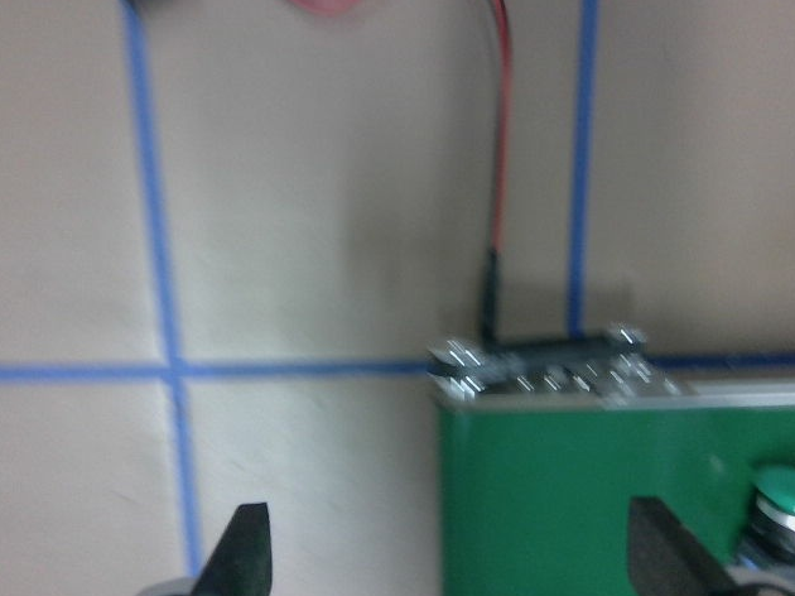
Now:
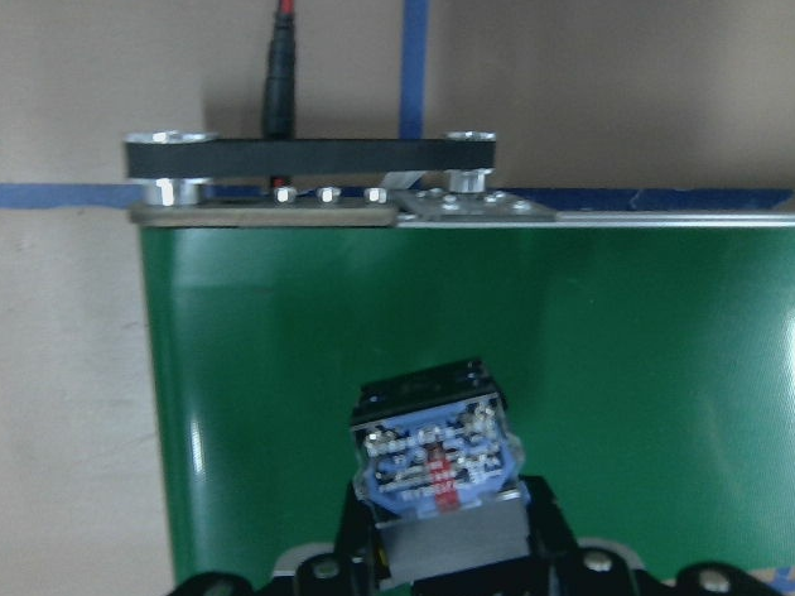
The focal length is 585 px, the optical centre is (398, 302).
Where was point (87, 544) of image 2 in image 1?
out of view
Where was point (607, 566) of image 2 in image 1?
on the gripper
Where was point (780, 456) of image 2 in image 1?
out of view
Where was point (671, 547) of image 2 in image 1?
out of view
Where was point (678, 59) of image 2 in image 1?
out of view
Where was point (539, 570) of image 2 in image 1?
on the gripper
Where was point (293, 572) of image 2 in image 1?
on the gripper
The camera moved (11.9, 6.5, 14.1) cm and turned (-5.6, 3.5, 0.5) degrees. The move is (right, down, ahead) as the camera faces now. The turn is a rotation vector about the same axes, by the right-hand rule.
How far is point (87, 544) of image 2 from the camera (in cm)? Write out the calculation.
Same point in image 1: out of view, so can't triangulate
Depth by eye ≈ 27.6 cm
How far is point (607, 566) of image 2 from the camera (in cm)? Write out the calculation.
Same point in image 1: it moves with the camera, so can't triangulate
Depth by eye ≈ 10.7 cm
